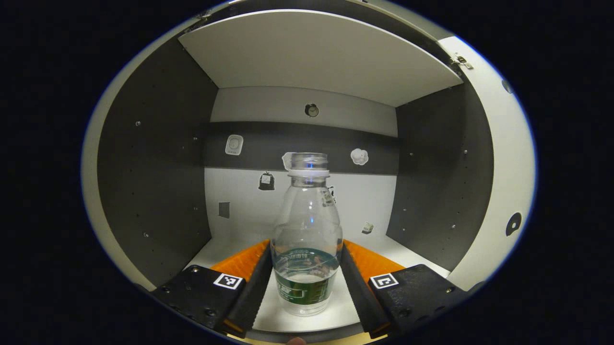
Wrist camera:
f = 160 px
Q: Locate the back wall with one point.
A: (297, 143)
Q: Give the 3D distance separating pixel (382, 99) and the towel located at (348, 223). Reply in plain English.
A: I don't see any towel in this image.
